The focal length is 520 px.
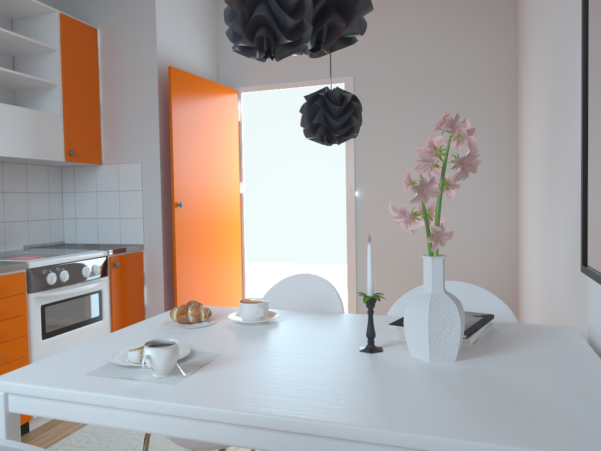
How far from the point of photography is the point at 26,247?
340 cm

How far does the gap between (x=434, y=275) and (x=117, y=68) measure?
117 inches

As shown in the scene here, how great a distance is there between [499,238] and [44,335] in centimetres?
293

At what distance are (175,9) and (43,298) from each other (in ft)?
7.09

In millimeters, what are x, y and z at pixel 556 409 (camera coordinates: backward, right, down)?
(-919, 480, 334)

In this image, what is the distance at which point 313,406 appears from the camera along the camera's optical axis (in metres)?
0.95

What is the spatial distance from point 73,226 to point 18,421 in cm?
273

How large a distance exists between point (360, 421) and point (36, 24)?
10.9 ft

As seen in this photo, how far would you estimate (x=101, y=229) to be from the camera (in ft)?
11.9

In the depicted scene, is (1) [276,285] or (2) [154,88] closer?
(1) [276,285]

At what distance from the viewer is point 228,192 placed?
4.04 metres

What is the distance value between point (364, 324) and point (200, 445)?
1.93 feet

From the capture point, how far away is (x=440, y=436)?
82 centimetres

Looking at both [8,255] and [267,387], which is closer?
[267,387]

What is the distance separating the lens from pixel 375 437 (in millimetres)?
851

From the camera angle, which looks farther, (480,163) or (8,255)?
(480,163)

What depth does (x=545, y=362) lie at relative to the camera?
117 centimetres

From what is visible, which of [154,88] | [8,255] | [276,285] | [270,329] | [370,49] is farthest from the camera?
[370,49]

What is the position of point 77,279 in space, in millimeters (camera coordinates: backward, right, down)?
(-2888, -1153, 330)

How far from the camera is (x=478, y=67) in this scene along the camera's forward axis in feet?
11.9

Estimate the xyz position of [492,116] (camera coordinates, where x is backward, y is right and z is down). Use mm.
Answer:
(-3603, 1439, -714)

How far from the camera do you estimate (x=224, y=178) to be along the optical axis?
3.98 meters

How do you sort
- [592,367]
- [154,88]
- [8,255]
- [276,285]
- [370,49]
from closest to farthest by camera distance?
[592,367] < [276,285] < [8,255] < [154,88] < [370,49]
